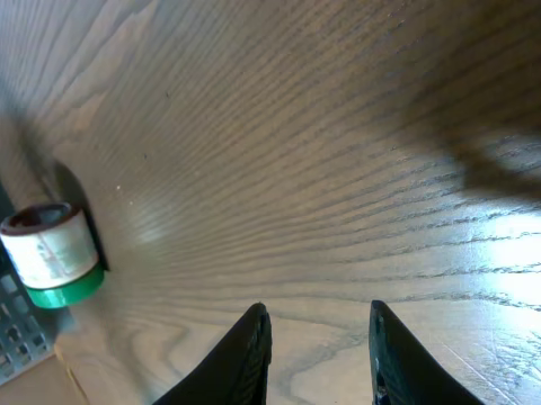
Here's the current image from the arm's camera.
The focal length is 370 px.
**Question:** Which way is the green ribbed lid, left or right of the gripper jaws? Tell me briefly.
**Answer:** My answer: left.

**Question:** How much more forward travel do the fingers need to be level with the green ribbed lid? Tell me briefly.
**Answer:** 212 mm or so.

